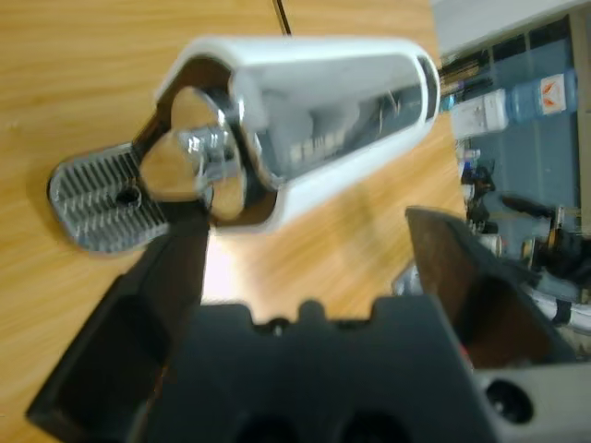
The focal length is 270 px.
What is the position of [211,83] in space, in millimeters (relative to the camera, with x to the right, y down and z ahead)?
(-45, -77, 136)

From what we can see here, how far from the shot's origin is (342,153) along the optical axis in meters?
0.156

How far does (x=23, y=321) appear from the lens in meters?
0.215

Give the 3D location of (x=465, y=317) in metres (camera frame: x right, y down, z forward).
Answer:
(0.050, 0.024, 0.084)

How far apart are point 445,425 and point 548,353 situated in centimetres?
4.0

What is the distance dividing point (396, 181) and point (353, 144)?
50.3 centimetres

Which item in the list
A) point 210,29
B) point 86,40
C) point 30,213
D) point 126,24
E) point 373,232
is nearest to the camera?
point 30,213

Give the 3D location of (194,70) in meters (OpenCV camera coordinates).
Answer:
(-0.054, -0.085, 0.138)

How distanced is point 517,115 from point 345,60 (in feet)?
6.530

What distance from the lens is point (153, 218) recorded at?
0.260 m

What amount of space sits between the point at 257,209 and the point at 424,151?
2.257ft

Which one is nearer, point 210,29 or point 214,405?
point 214,405

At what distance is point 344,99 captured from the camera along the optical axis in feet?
0.500

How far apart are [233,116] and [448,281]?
115mm

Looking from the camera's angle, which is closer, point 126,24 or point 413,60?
point 413,60

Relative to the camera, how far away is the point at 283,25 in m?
0.392

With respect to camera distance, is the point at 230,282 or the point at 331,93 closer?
the point at 331,93

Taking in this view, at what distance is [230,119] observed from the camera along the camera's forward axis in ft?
0.426

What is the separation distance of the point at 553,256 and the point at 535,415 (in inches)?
17.08

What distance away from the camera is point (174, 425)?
42mm

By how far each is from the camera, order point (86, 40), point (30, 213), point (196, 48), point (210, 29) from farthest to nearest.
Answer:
point (210, 29) → point (86, 40) → point (30, 213) → point (196, 48)

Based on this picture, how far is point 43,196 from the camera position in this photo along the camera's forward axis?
22.4cm

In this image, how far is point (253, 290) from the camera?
364 mm
